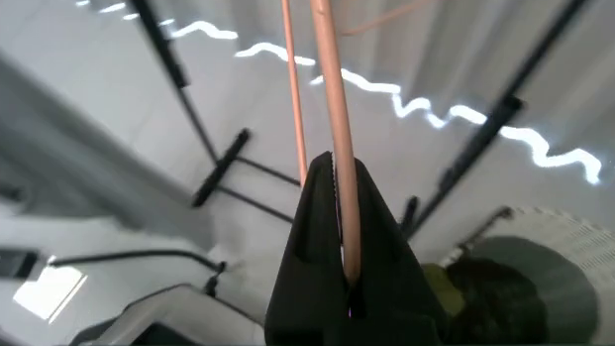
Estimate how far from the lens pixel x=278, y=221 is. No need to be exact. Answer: around 116 centimetres
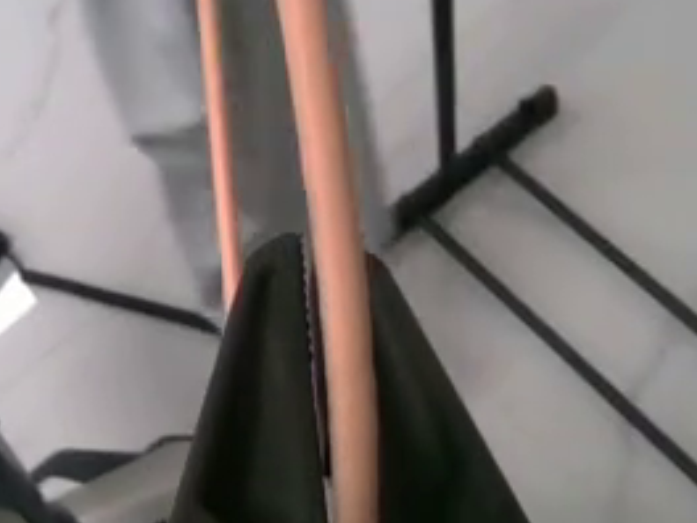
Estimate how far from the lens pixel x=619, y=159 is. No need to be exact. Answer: around 126 centimetres
